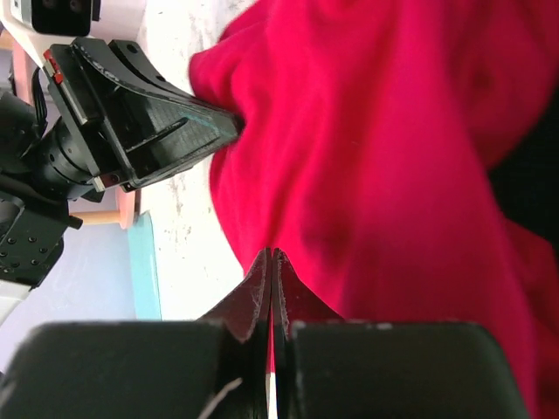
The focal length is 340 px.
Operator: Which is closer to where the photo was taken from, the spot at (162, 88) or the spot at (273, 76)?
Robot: the spot at (273, 76)
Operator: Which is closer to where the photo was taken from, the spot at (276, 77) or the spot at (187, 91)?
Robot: the spot at (276, 77)
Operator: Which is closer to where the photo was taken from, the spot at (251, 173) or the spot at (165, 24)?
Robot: the spot at (251, 173)
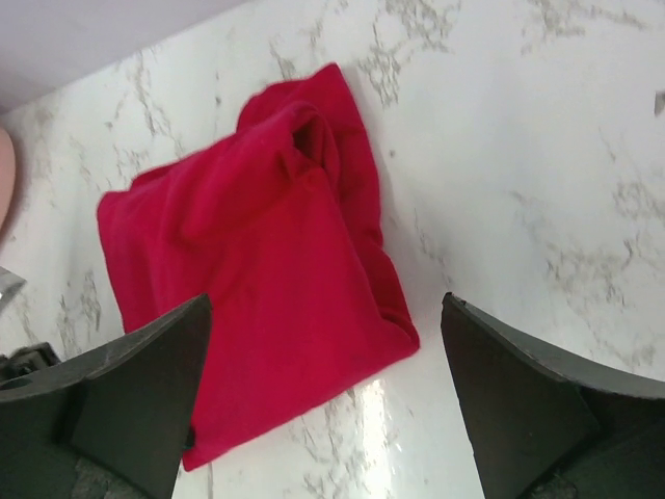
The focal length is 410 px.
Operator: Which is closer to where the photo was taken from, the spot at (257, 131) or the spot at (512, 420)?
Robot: the spot at (512, 420)
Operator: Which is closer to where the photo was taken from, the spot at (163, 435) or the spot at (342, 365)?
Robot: the spot at (163, 435)
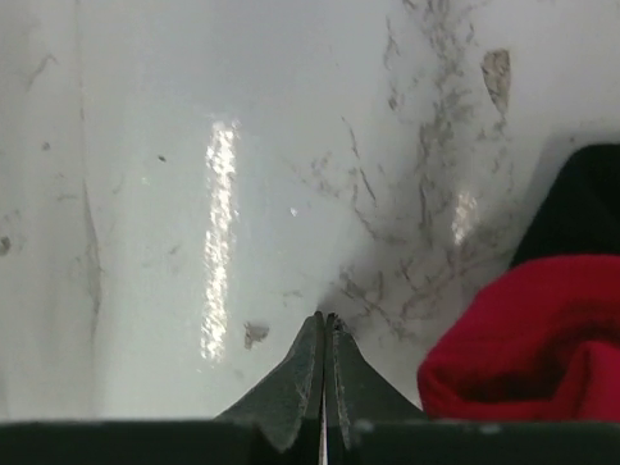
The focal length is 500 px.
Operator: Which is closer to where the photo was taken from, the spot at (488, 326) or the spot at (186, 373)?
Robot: the spot at (488, 326)
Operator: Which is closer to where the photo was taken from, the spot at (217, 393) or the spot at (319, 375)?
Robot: the spot at (319, 375)
